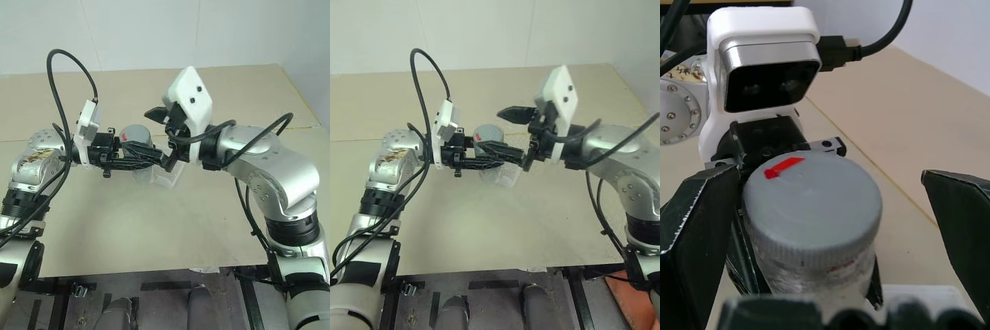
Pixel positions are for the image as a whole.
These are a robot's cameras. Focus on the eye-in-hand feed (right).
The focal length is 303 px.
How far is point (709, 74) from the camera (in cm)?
14.5
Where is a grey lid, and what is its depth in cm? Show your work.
Pixel: (812, 197)
Endpoints: (744, 209), (881, 209)
Size in the image = 881 - 744 = 137 px
Actual size ~ 4.4 cm
Depth = focal length * actual size / size in the image = 303 * 4.4 / 137 = 9.7 cm
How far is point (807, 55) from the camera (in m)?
0.128
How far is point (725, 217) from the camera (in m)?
0.083
